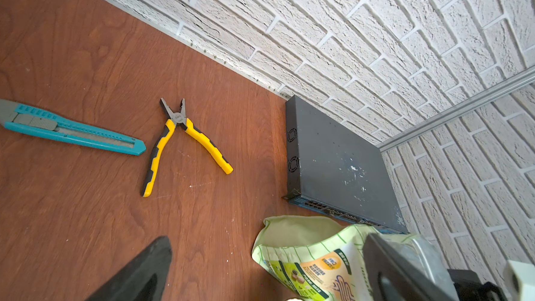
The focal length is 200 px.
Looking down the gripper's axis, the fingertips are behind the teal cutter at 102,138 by 18.1 cm.
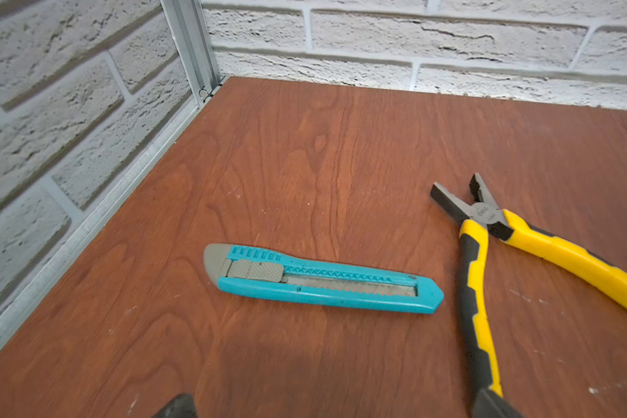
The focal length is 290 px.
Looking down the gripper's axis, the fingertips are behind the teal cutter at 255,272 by 9.6 cm.
